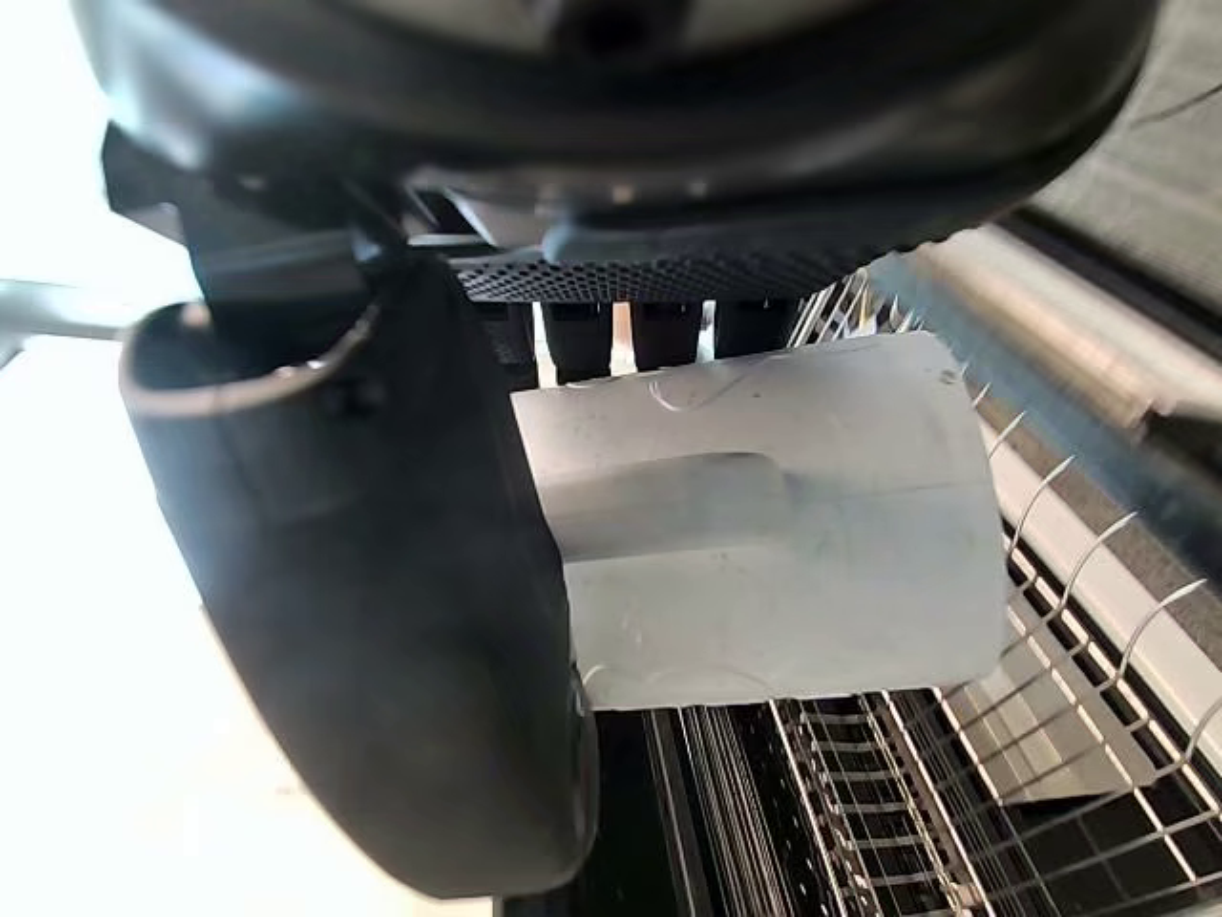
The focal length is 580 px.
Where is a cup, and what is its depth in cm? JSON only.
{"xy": [764, 518], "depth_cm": 8.7}
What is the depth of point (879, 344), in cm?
10.1
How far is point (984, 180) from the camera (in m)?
0.051
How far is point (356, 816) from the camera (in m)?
0.061
